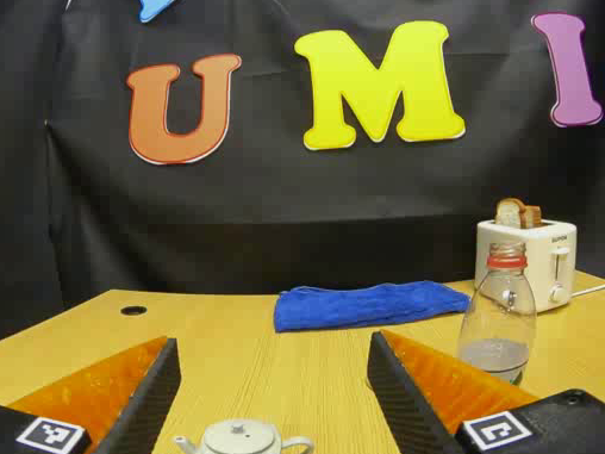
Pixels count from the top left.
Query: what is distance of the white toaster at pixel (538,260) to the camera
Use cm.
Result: 50.0
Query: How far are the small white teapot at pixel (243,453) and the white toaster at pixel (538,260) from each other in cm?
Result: 49.9
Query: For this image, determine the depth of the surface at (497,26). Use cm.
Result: 66.9
